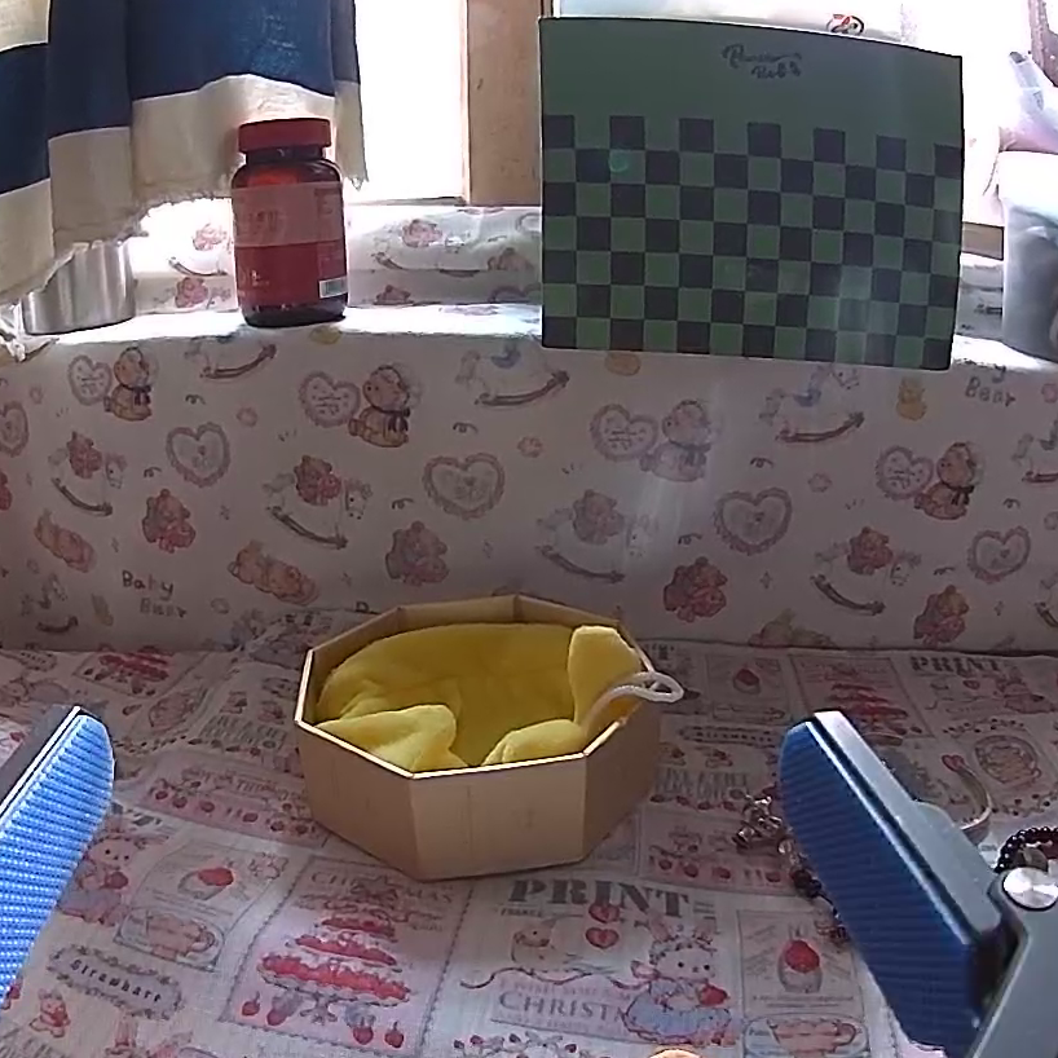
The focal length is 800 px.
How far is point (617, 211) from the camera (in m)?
0.28
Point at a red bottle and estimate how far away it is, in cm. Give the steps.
Pixel: (289, 189)
Endpoints: (234, 225), (343, 219)
Size in pixels = sqrt((343 - 234)^2 + (225 - 219)^2) = 109 px
Real size: about 5.3 cm
Distance = focal length * real size / size in pixels = 800 * 5.3 / 109 = 38.9 cm
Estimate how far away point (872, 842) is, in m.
0.07
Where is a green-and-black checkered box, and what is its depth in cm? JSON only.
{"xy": [741, 189], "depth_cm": 27.2}
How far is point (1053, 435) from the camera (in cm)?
29.4
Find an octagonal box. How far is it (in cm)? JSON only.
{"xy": [440, 825], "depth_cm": 21.5}
